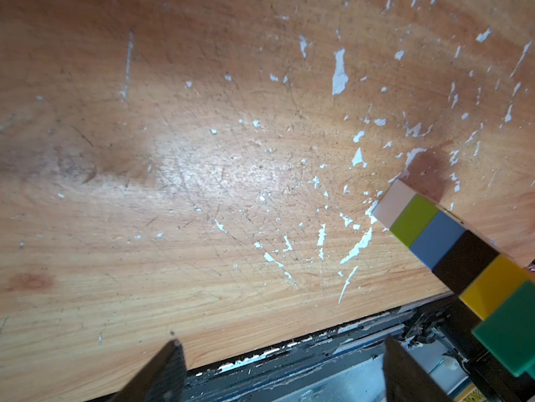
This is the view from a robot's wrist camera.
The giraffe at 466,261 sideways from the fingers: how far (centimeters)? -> Right by 10.8 cm
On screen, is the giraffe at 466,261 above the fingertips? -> Yes
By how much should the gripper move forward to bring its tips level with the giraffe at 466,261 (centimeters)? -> About 5.8 cm
